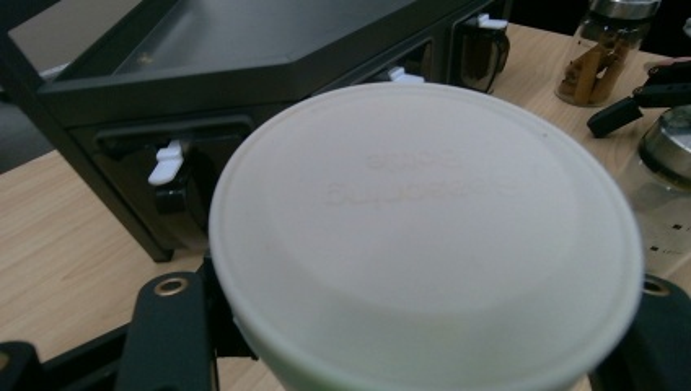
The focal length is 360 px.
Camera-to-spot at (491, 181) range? 8.1 cm.
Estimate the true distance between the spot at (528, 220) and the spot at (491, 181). 1.2 cm.
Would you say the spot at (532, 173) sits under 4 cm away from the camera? No.
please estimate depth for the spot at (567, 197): 7.7 cm.
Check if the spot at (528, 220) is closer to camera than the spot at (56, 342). Yes.
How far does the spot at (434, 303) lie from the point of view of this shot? 6.2 cm.
